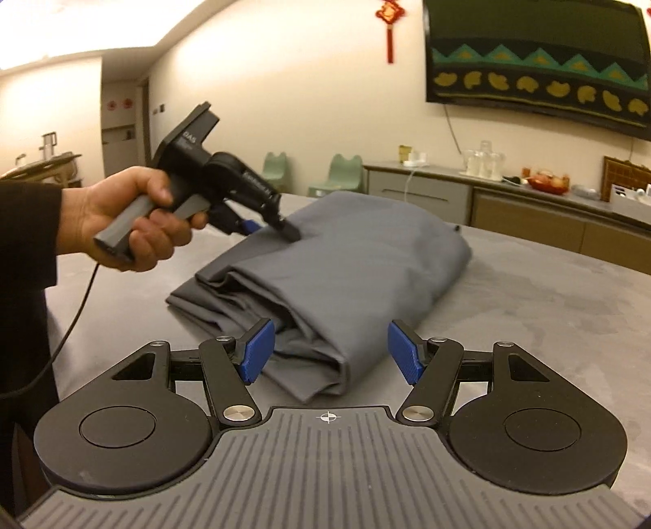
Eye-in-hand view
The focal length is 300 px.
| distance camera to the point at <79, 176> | 10.0 ft |
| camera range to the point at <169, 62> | 11.3 ft |
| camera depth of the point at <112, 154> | 14.3 ft |
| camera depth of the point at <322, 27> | 6.3 ft |
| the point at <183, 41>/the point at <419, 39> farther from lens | the point at <183, 41> |
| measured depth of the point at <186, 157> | 0.8 ft |
